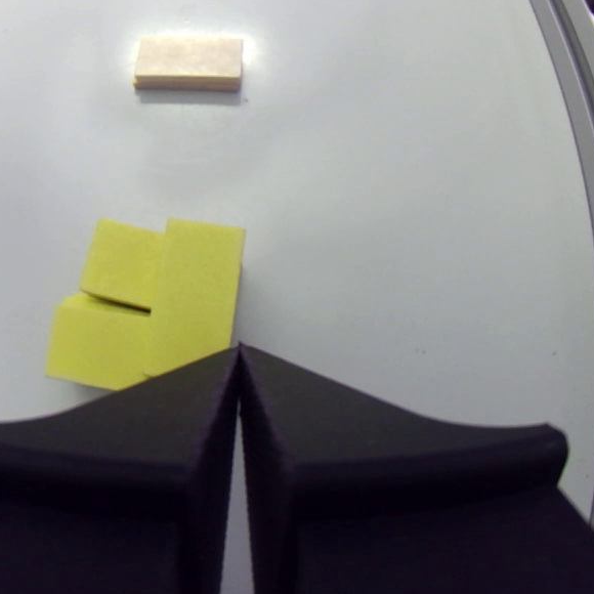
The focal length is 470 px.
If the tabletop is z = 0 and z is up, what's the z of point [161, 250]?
23 millimeters.
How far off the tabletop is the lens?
146 millimeters.
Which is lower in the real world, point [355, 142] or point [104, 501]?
Point [355, 142].
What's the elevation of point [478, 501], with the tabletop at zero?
87 millimeters.
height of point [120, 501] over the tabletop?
90 millimeters.
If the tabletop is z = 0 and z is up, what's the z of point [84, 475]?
91 millimeters.
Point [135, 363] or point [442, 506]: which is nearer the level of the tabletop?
Point [135, 363].
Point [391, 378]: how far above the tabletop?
0 millimeters.
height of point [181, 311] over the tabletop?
25 millimeters.
